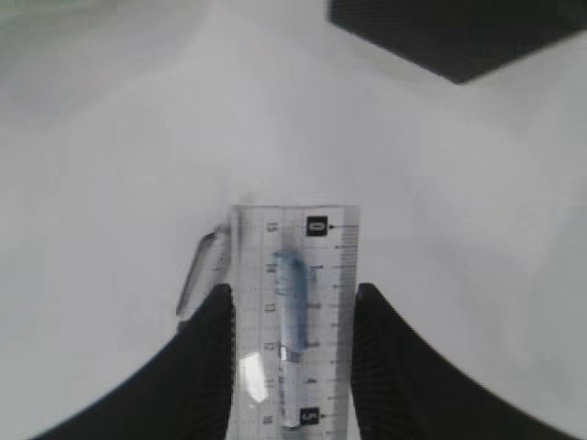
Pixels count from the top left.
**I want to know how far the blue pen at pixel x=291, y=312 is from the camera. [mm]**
115 mm.

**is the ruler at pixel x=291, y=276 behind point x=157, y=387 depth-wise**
Yes

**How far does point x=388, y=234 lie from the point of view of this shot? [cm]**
Estimated at 21.1 cm.

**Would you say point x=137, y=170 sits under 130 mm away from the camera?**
No

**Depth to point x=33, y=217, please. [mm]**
Estimated at 222 mm.

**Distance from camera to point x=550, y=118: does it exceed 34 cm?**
No

